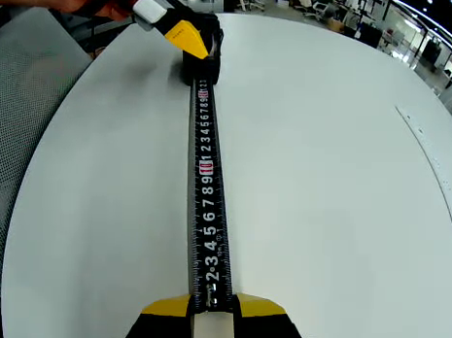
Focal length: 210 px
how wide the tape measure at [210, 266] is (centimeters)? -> My estimate is 2.2 cm.
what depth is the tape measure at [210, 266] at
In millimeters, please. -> Roughly 117 mm.
